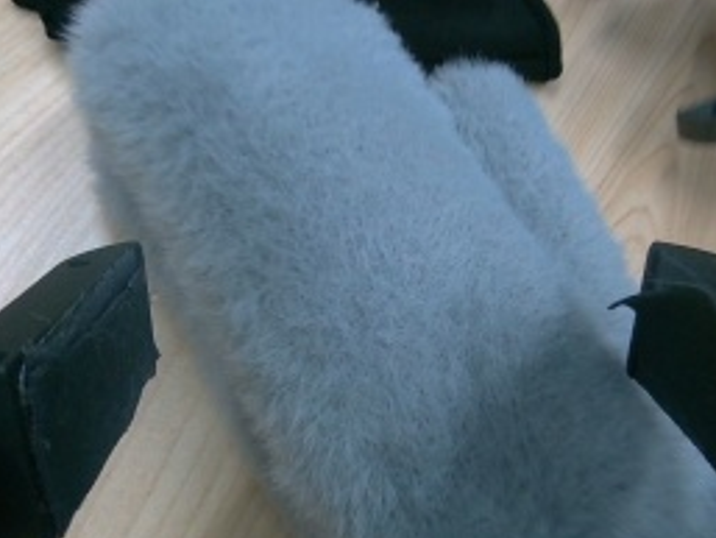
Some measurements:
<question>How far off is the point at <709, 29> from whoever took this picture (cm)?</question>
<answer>28.6 cm</answer>
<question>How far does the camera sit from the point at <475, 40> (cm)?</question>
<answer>22.1 cm</answer>
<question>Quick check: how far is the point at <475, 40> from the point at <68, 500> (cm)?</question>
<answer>20.2 cm</answer>
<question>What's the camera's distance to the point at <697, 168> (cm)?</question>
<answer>24.0 cm</answer>
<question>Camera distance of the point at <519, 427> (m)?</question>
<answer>0.100 m</answer>
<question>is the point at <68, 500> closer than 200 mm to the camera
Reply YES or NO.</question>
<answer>YES</answer>
